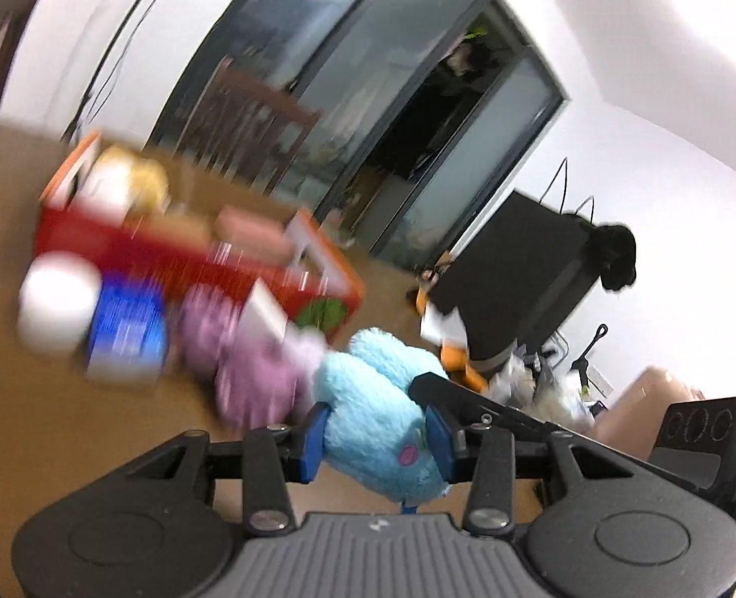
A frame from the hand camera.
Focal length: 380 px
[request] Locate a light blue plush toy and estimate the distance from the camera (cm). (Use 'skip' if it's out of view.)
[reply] (377, 410), 13.6 centimetres
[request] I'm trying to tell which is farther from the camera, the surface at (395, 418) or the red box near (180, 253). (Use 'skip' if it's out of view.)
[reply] The red box near (180, 253).
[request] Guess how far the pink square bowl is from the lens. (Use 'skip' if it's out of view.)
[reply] skip
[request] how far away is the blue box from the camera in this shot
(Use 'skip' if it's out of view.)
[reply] 21.7 centimetres.
